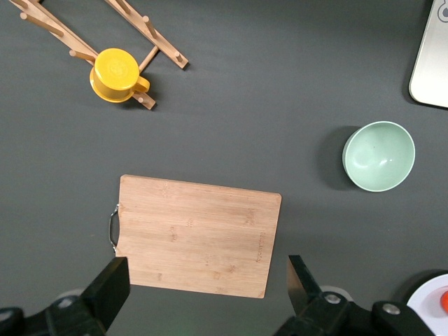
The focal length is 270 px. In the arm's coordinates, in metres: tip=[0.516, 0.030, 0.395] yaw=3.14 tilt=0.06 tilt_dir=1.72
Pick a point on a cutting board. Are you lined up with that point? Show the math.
Cutting board: pixel (196, 234)
Where the gripper would land: (219, 173)
Offset right in the picture ~ -0.053 m
Offset up in the picture ~ -0.127 m
Picture right, in the arm's axes = (cos(yaw), sin(yaw)) = (cos(3.14), sin(3.14)) = (-1.000, 0.002)
Picture up, in the arm's axes = (-sin(yaw), cos(yaw)) = (-0.002, -1.000)
Move = offset right * picture right + offset up * picture up = -0.053 * (-1.000, 0.002) + (-0.127) * (-0.002, -1.000) = (0.053, 0.127) m
New position = tip + move = (0.516, 0.030) + (0.053, 0.127) = (0.569, 0.157) m
Distance to move = sqrt(0.053**2 + 0.127**2) = 0.138 m
Lined up (within 0.02 m)? 0.138 >= 0.02, so no
